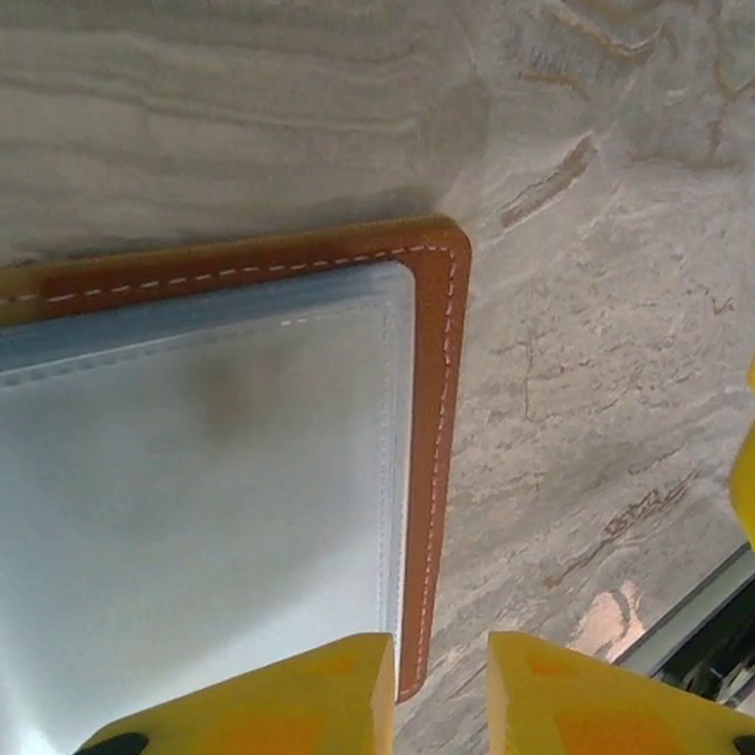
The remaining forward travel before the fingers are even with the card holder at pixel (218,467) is 0.01 meters.
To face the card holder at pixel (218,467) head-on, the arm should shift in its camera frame up.
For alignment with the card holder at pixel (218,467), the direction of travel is left.
